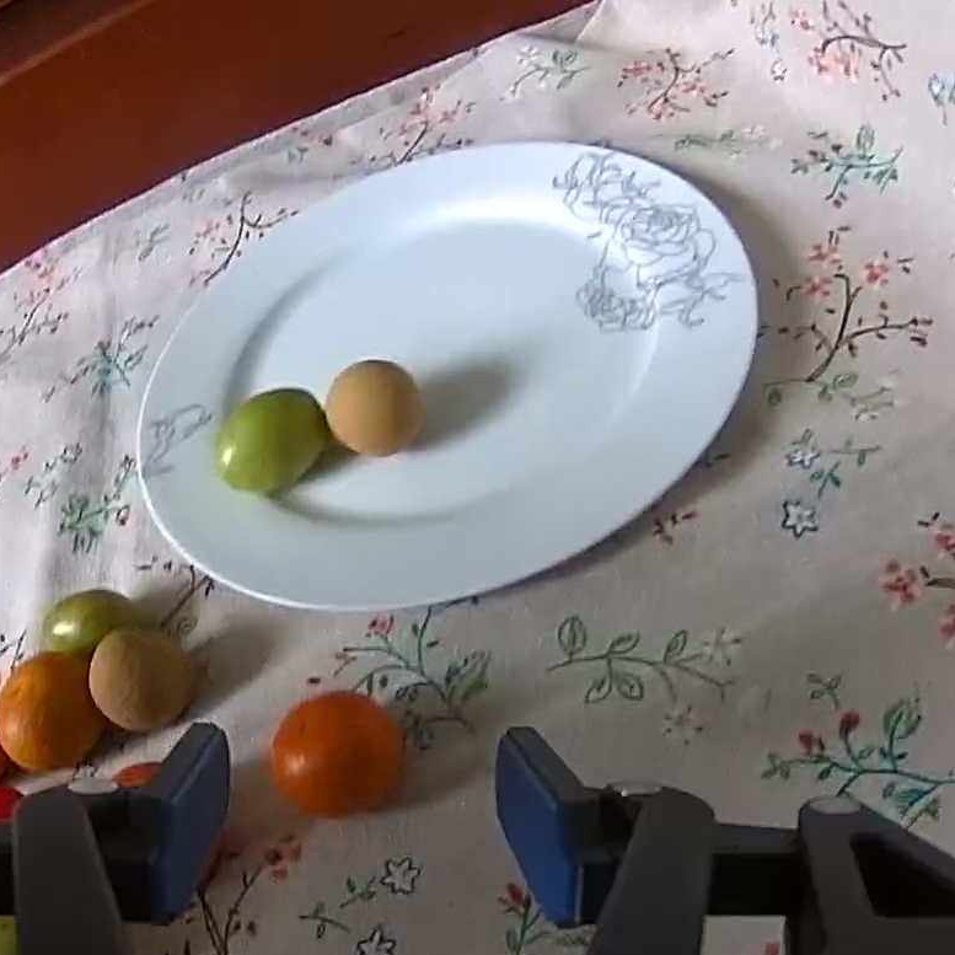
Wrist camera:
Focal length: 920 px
Left/right direction to push the white plate seen at 568,301 to the green fruit seen at 268,445: left.
The photo shows the white plate seen at 568,301, relative to the small orange fruit seen at 337,745, on the right.
In image terms, the vertical direction the small orange fruit seen at 337,745 must move to reach the white plate seen at 568,301 is up.
